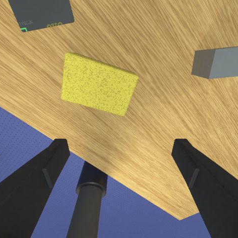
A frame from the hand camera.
Relative to where the gripper currently aims, the block near (228,61) lies 151 millimeters to the right and 67 millimeters up.
Relative to the jaws, the side-to-side position of the card is 118 millimeters to the left.
Judging by the wrist camera, the tool tip reaches alignment with the card by moving up.
